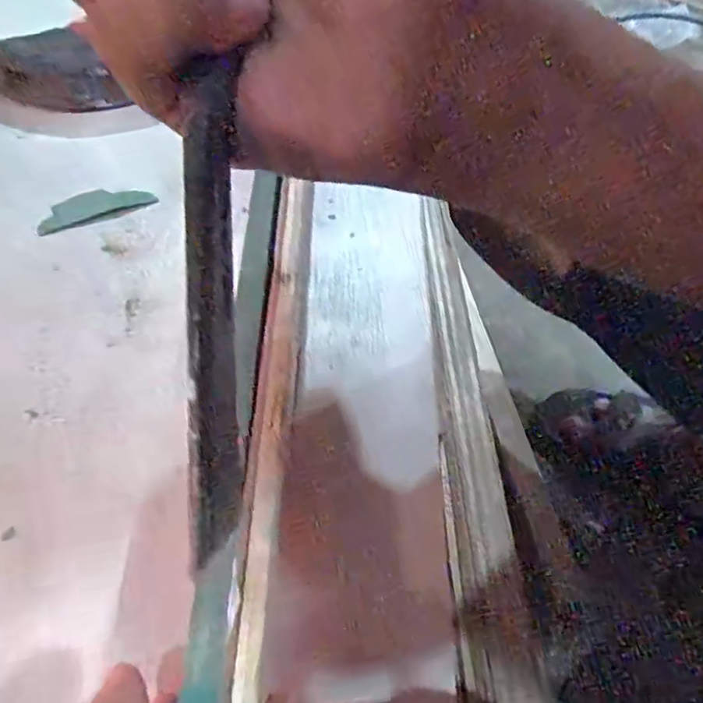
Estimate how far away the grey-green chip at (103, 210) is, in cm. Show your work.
Opposite edges: (36, 229), (158, 198)
True span ≈ 5.7 cm
Apparent span = √((158 - 36)² + (229 - 198)²) = 126 px
Focal length ≈ 580 px
Depth = focal length · true span / apparent span = 580 · 5.7 / 126 = 26.2 cm
